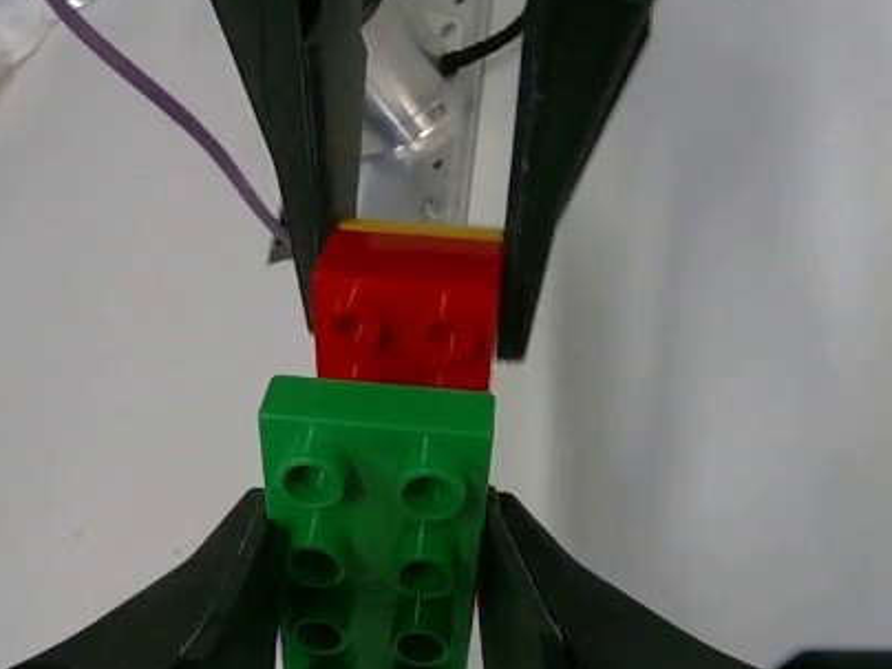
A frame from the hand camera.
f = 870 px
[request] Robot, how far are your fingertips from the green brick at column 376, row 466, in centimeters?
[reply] It measures 3.2 cm.
